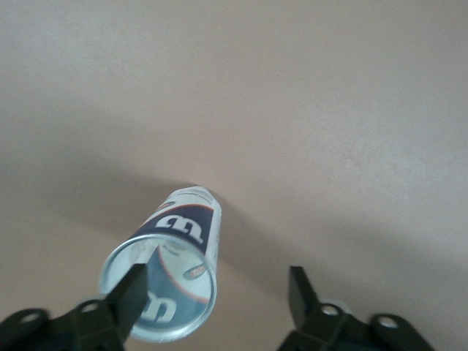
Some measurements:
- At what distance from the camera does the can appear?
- 19.2 cm
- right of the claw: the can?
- No
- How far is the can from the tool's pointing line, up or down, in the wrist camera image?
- 1.7 cm up
